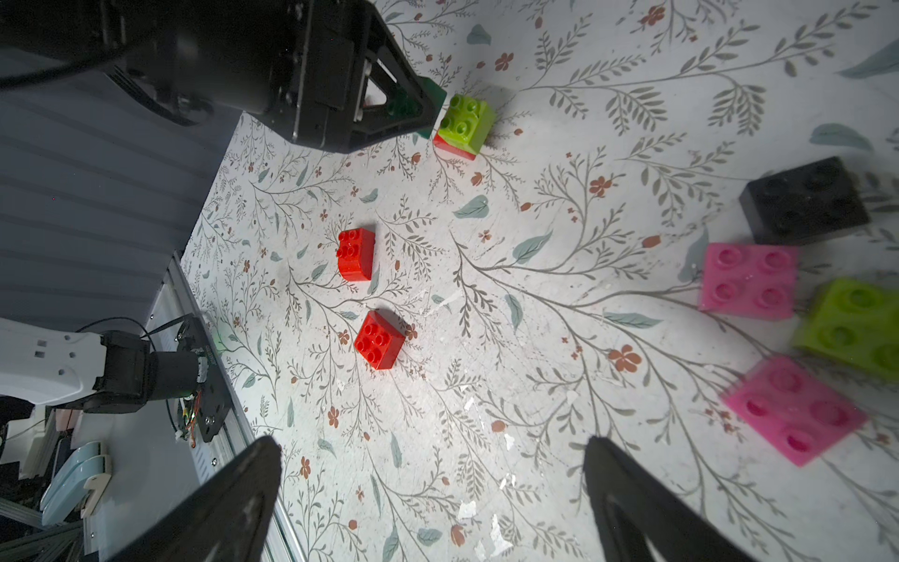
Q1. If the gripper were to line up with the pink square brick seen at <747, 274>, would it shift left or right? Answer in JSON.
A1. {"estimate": "right"}

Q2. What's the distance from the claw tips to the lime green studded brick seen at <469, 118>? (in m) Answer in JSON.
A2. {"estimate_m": 0.218}

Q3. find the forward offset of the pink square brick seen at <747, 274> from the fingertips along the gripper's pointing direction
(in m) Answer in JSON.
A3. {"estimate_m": 0.074}

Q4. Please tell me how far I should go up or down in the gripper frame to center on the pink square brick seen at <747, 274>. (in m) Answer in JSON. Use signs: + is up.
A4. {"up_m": 0.021}

